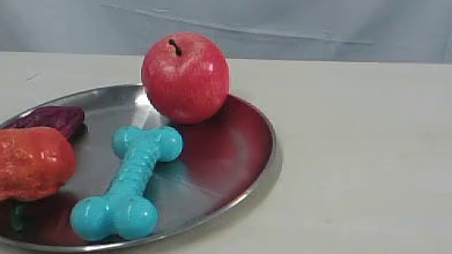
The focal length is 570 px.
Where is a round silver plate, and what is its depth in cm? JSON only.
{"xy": [237, 163], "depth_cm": 49.5}
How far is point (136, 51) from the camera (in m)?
1.131
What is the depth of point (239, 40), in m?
1.103
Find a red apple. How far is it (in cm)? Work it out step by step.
Position in the image: (184, 77)
Edge pixels: (170, 36), (203, 120)
Size in the image = √((203 - 170)² + (120 - 36)²) = 90 px
True size ≈ 8.2 cm
Distance from the camera = focal length · true size / size in the image = 570 · 8.2 / 90 = 51.9 cm
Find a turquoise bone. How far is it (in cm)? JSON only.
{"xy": [131, 185], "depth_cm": 43.4}
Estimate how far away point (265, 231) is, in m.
0.426
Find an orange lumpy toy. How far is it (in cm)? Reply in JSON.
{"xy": [14, 163], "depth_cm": 40.8}
